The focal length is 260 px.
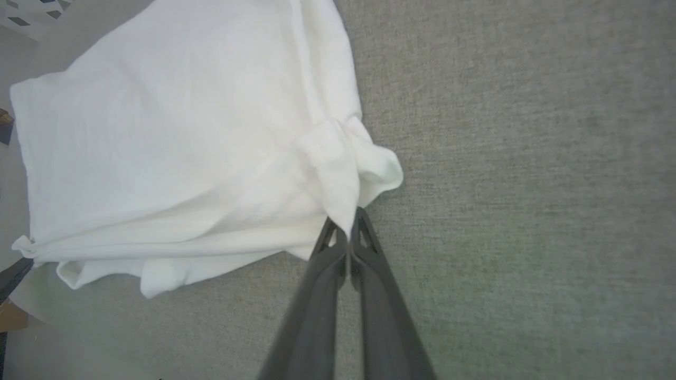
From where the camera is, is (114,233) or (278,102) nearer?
(278,102)

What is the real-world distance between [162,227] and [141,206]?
0.03 m

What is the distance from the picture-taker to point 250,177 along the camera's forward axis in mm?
138

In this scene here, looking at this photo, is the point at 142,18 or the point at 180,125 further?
the point at 142,18

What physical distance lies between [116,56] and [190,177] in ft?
0.44

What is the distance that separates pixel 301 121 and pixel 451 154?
7.1 cm

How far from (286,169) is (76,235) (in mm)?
196

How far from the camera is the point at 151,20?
0.19 metres

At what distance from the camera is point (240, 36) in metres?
0.15

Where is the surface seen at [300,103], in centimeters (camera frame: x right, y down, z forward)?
(-1.9, -4.3, 12.9)

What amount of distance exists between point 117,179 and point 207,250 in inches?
3.91

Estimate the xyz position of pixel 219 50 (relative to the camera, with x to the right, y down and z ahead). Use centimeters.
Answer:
(-7.1, -8.3, 15.3)

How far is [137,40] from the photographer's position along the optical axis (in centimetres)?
19.0

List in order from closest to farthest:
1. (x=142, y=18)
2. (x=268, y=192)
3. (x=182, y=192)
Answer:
(x=268, y=192), (x=182, y=192), (x=142, y=18)

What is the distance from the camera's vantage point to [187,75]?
0.16 metres

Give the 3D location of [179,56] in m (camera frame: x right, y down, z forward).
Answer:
(-0.105, -0.088, 0.169)

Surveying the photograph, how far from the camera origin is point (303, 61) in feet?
0.42

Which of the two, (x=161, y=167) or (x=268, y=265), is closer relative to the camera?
(x=268, y=265)

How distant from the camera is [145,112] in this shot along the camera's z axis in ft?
0.57

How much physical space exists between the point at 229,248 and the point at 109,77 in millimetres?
180

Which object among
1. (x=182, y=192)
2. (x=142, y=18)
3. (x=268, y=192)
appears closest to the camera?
(x=268, y=192)

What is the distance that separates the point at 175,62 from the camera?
169mm

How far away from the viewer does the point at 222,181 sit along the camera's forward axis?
0.476ft
